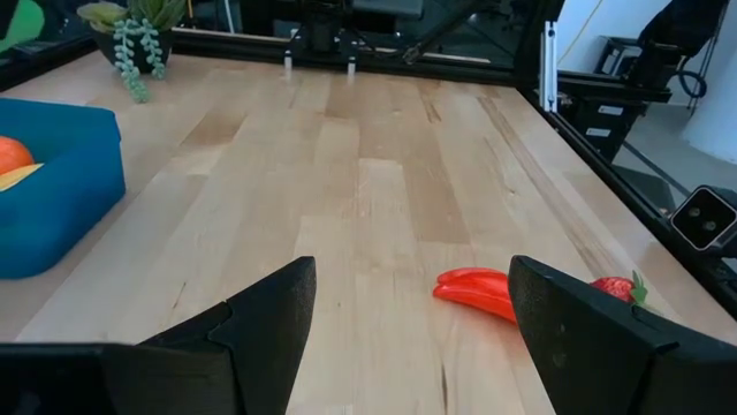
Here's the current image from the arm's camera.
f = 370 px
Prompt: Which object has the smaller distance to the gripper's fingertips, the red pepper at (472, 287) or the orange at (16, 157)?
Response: the red pepper

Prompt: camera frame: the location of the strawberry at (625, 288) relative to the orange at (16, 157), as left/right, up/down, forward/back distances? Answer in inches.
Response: 16.9 inches right; 3.5 inches down; 1.6 inches back

